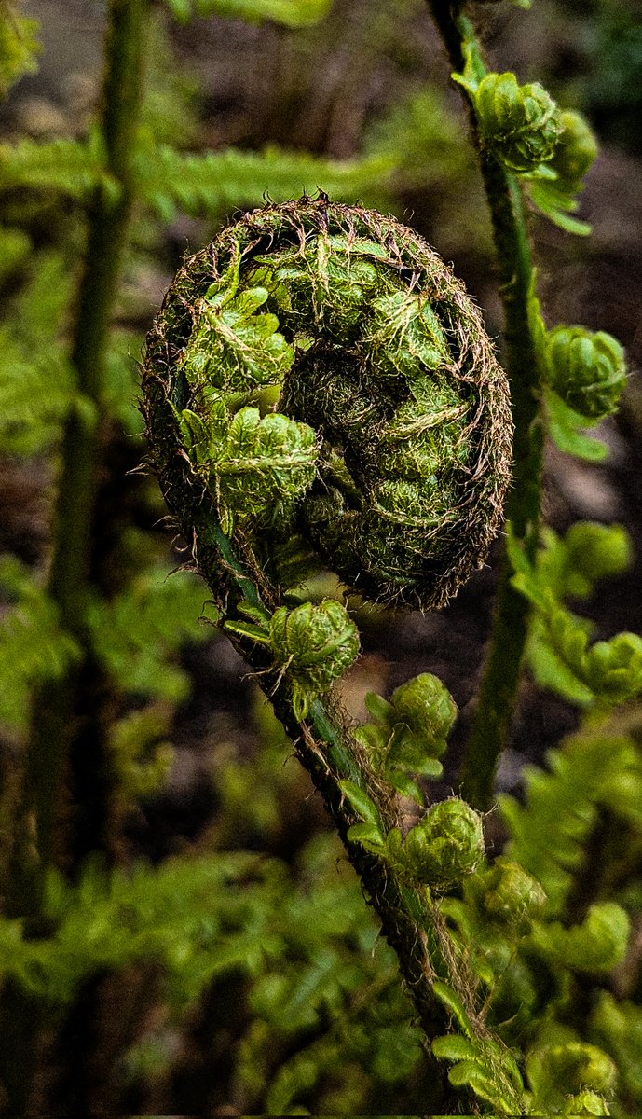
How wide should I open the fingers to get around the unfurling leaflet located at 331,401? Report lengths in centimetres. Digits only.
3.4
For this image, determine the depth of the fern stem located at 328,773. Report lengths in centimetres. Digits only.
14.9
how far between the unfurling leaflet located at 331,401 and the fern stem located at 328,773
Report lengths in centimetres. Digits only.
3.6
